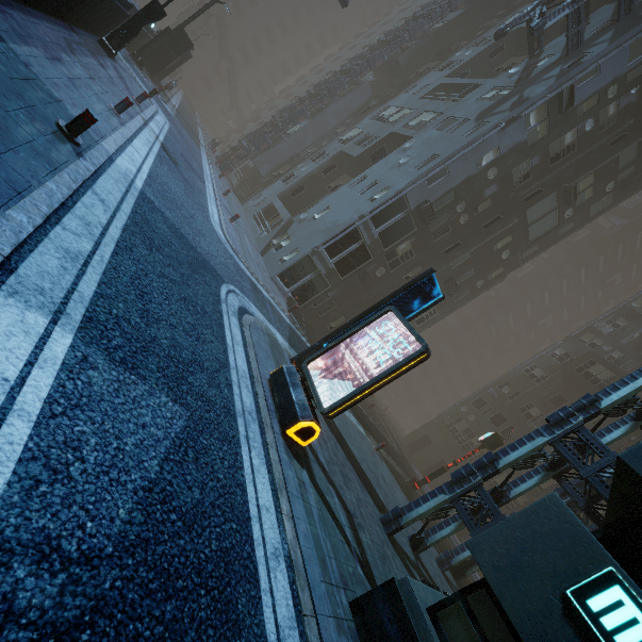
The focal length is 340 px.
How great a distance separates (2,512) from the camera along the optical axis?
209cm

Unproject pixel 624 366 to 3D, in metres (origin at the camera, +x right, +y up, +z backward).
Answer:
(26.84, -4.08, -30.15)

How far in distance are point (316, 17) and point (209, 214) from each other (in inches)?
3007

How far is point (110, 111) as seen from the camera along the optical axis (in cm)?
978

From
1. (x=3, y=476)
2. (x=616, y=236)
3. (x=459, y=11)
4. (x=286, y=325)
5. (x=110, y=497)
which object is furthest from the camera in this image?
(x=616, y=236)

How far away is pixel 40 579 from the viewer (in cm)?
206

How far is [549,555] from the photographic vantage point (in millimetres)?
4478

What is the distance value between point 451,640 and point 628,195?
32607 mm

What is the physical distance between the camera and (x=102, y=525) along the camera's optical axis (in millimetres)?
2587

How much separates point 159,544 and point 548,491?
3145 cm

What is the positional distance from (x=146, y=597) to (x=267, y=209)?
86.6ft

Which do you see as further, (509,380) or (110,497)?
(509,380)

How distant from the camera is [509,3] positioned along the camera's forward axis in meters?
29.4

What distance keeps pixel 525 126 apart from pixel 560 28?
12.0 meters

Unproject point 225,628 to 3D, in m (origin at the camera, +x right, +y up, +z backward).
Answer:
(-0.86, -2.76, -3.00)

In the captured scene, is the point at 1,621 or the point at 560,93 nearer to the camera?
the point at 1,621

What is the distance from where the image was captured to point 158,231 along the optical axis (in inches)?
294

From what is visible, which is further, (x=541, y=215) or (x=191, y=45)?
(x=191, y=45)

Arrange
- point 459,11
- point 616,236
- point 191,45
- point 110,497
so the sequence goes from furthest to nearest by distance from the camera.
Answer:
point 616,236, point 459,11, point 191,45, point 110,497

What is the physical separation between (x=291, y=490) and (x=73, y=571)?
382 centimetres

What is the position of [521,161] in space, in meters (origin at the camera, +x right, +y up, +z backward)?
(11.30, 9.00, -19.44)

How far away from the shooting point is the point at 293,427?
6731mm

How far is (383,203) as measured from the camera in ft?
60.9
